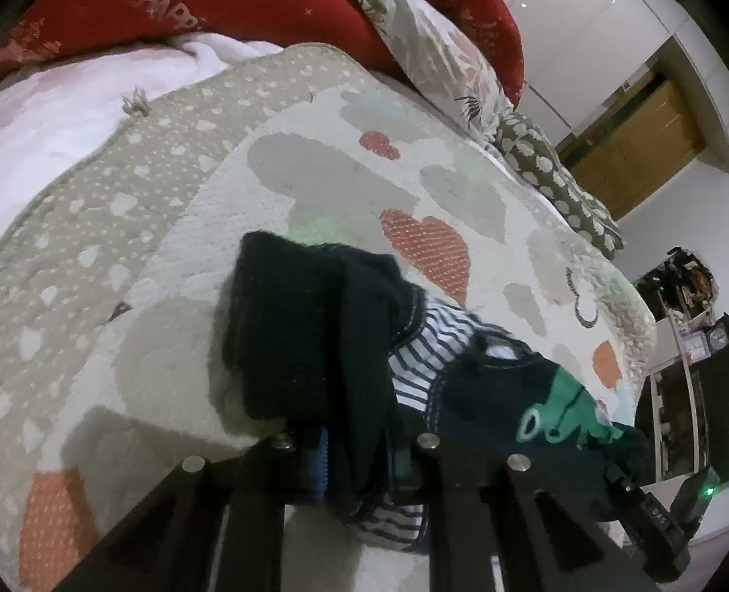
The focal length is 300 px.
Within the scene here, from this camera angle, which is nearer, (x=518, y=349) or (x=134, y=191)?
(x=134, y=191)

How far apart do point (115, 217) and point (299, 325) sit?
0.423 ft

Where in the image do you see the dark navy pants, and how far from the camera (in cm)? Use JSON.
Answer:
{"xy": [320, 333], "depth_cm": 10.9}

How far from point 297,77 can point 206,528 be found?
1.277 ft

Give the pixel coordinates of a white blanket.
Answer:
[45, 126]

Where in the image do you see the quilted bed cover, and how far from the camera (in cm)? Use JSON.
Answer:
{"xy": [175, 251], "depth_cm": 13.2}

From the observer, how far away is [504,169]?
0.479 m

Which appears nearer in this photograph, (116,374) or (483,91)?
(116,374)

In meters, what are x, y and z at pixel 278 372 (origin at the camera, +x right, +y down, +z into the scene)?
(-0.031, 0.028, 0.102)

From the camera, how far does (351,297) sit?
11.3 cm

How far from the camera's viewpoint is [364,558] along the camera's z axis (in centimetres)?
10.3

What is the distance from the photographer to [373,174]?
24.5 centimetres

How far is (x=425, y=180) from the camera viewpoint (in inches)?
11.16

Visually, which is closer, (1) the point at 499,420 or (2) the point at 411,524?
(2) the point at 411,524

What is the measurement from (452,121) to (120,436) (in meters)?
0.591

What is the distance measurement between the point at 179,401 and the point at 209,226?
0.096 m

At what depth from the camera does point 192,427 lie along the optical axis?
0.331 ft

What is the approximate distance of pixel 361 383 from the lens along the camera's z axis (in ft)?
0.333

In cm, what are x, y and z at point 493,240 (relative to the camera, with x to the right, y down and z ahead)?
(13.9, -6.0, 29.4)

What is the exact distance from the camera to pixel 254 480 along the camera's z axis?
62 millimetres
